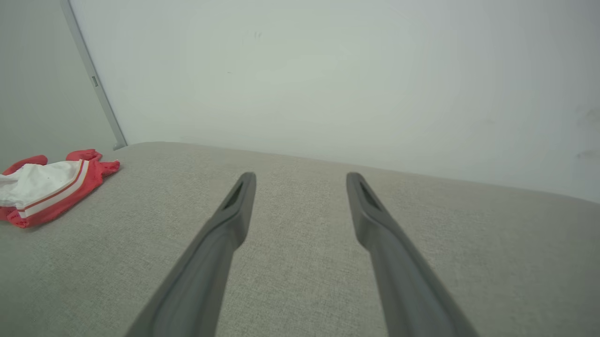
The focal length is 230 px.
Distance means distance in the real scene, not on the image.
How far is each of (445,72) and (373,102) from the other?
0.16m

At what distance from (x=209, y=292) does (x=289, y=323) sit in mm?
182

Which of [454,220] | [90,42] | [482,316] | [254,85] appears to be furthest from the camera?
[90,42]

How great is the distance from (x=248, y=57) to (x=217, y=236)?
2.077 ft

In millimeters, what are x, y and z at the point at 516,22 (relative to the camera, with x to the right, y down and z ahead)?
(407, -267, 401)

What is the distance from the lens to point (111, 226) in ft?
1.06

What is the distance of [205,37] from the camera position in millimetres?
628

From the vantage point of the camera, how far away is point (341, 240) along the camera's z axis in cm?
28.5

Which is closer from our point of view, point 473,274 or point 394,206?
point 473,274

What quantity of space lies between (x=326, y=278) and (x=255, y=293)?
0.247 feet

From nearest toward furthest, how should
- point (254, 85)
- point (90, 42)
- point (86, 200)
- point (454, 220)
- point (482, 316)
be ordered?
point (482, 316) → point (454, 220) → point (86, 200) → point (254, 85) → point (90, 42)

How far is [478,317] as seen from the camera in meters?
0.20

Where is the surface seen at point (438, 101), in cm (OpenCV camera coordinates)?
(31.4, -14.3, 50.6)

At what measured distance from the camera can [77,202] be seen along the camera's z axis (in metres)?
0.38

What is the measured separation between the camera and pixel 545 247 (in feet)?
0.88

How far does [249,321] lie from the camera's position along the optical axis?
21.0cm

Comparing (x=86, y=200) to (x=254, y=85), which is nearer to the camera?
(x=86, y=200)

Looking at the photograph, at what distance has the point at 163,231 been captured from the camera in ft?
1.02

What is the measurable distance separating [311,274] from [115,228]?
0.29m

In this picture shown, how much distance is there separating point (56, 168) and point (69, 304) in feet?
0.94

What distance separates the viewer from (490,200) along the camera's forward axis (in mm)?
355

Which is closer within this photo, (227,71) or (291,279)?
(291,279)

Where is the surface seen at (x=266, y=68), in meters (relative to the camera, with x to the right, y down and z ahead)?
(-0.085, -0.258, 0.609)
